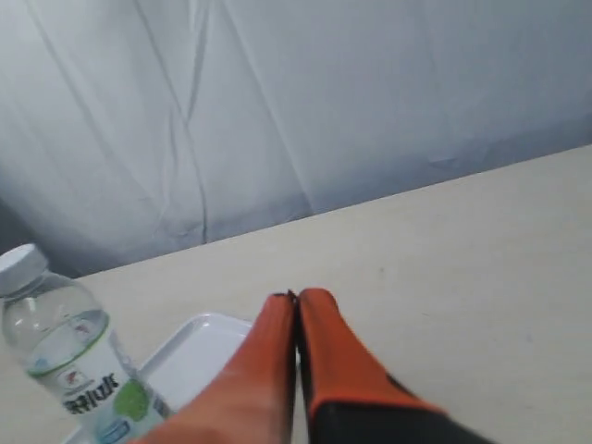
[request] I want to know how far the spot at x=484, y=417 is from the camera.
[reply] 13.6 inches
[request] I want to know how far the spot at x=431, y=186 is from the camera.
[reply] 26.4 inches
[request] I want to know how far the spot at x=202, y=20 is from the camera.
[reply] 26.0 inches
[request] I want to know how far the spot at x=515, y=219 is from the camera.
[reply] 21.1 inches
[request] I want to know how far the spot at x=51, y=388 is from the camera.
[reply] 14.0 inches
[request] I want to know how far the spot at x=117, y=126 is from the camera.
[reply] 30.3 inches
